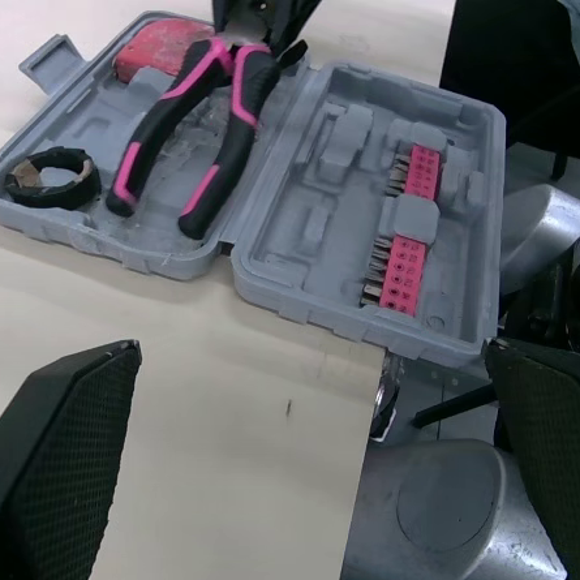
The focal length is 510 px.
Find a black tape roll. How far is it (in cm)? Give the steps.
Location: (24, 188)
Edge pixels: (7, 175), (99, 179)
Apparent size = sqrt((99 - 7)^2 + (179 - 175)^2) = 92 px
Actual size: about 4.5 cm
Distance from the camera = focal length * actual size / apparent size = 510 * 4.5 / 92 = 24.9 cm
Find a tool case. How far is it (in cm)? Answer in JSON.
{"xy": [308, 209], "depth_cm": 26.1}
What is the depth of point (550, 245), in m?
0.393
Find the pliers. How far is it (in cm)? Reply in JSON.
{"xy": [256, 31], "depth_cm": 25.2}
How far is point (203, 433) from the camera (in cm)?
20.1
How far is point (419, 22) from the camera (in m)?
0.427
